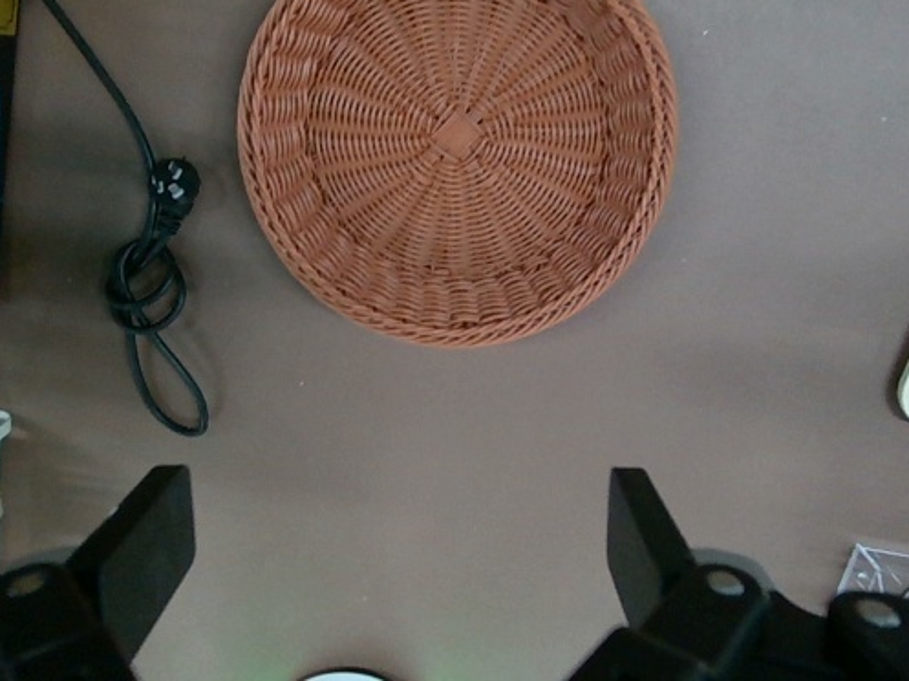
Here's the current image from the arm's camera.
How far should the end effector advance along its axis to be level with the basket at (458, 125)?
1) 370 mm
2) 204 mm
Answer: 1
how far left-right is the basket at (458, 125) relative to the hand
(Unit: millimeters)
Answer: Right: 14 mm
Estimate the vertical offset, in the end effector's frame, from the end-effector axis to the basket at (458, 125).
1) up: 83 mm
2) down: 83 mm
Answer: 1
